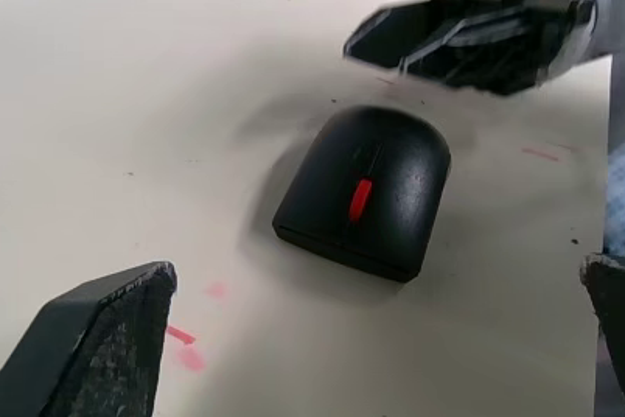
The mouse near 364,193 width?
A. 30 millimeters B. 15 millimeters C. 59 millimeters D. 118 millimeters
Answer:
C.
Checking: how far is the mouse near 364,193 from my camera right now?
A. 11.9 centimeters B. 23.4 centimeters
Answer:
B.
